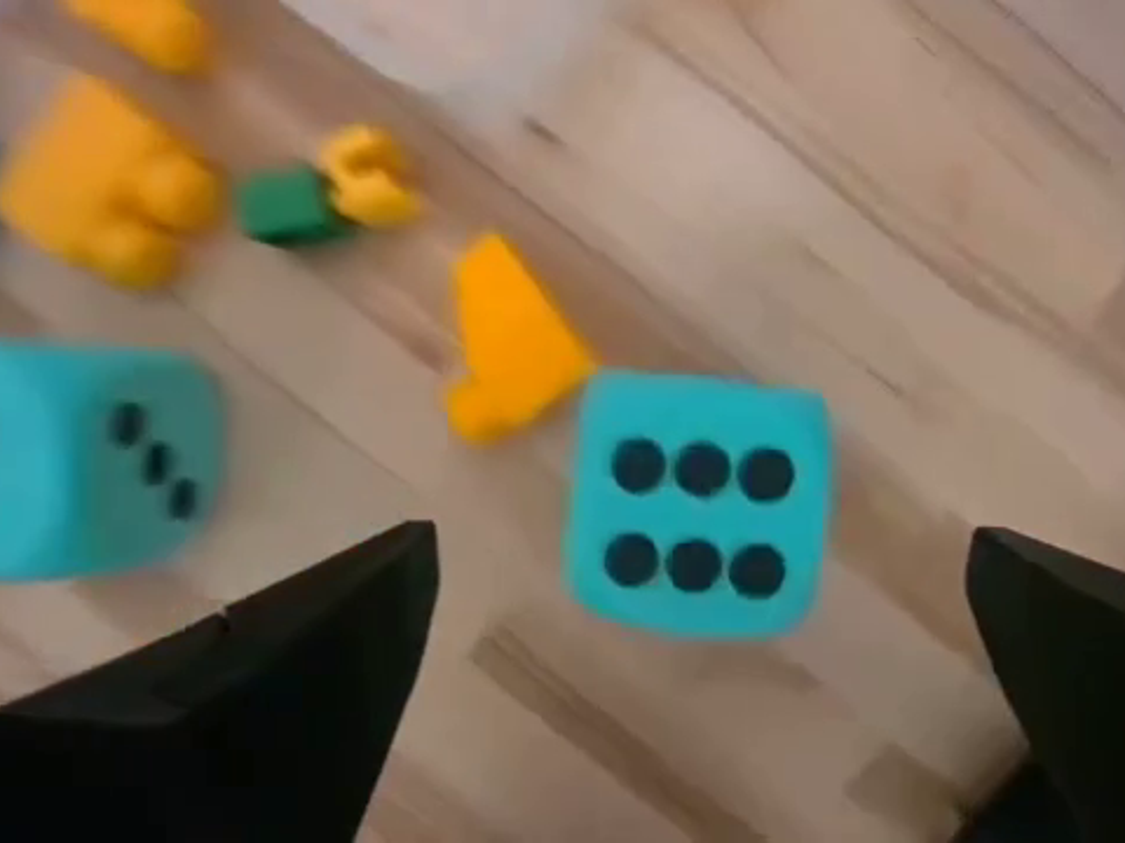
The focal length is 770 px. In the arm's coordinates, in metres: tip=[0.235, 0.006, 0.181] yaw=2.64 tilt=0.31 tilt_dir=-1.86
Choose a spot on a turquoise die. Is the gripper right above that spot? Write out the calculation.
Turquoise die: at (55, 443)
Where the gripper would land: (697, 463)
Offset right in the picture ≈ -0.207 m
Offset up in the picture ≈ 0.005 m
Picture right, in the arm's axes = (cos(yaw), sin(yaw)) = (cos(2.64), sin(2.64)) = (-0.877, 0.481)
Picture up, in the arm's axes = (-sin(yaw), cos(yaw)) = (-0.481, -0.877)
Move = offset right · picture right + offset up · picture up = -0.207 · (-0.877, 0.481) + 0.005 · (-0.481, -0.877) = (0.179, -0.104) m
Target = tip + move = (0.235, 0.006) + (0.179, -0.104) = (0.414, -0.098) m
Length of the move = √(0.179² + (-0.104)²) = 0.207 m
Lined up (within 0.02 m)? 0.207 ≥ 0.02, so no
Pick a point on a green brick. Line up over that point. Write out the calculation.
Green brick: at (289, 218)
Where the gripper would land: (697, 463)
Offset right in the picture ≈ -0.150 m
Offset up in the picture ≈ 0.084 m
Picture right, in the arm's axes = (cos(yaw), sin(yaw)) = (cos(2.64), sin(2.64)) = (-0.877, 0.481)
Picture up, in the arm's axes = (-sin(yaw), cos(yaw)) = (-0.481, -0.877)
Move = offset right · picture right + offset up · picture up = -0.150 · (-0.877, 0.481) + 0.084 · (-0.481, -0.877) = (0.091, -0.146) m
Target = tip + move = (0.235, 0.006) + (0.091, -0.146) = (0.326, -0.140) m
Length of the move = √(0.091² + (-0.146)²) = 0.172 m
Lined up to begin with (within 0.02 m)? 0.172 ≥ 0.02, so no
